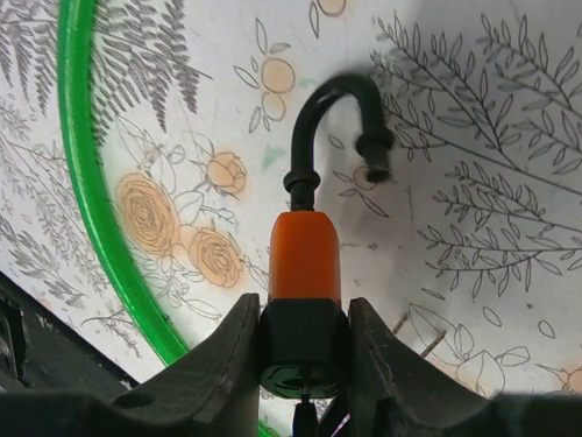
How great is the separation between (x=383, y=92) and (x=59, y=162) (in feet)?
0.573

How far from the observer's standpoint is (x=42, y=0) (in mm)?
216

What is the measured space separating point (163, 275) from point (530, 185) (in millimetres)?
165

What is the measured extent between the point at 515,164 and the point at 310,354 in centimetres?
7.3

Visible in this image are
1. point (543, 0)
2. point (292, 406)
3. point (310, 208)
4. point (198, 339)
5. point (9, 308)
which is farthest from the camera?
point (9, 308)

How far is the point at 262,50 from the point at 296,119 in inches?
0.94

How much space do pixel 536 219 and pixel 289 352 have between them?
0.246ft

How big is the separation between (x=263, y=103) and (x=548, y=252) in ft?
0.325

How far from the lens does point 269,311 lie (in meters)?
0.119

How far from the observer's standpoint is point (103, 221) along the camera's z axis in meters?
0.237

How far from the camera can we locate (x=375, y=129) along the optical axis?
14.1 centimetres

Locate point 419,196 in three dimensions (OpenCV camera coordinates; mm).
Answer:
(38, -6, 149)

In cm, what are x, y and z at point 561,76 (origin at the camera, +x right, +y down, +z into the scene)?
(6.4, -3.4, 11.8)

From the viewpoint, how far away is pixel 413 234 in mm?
155

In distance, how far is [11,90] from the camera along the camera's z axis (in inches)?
9.96

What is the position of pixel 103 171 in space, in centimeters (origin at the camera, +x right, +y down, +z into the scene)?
(-8.5, -2.1, 23.4)

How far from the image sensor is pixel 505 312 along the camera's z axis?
14.6 centimetres

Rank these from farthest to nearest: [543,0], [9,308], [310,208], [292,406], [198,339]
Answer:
[9,308]
[198,339]
[292,406]
[310,208]
[543,0]

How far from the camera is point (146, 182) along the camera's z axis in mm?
219

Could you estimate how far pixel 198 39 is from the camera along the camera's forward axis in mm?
176

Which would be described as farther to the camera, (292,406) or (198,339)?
(198,339)

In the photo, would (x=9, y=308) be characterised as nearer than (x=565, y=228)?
No

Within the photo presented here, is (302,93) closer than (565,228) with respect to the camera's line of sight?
No
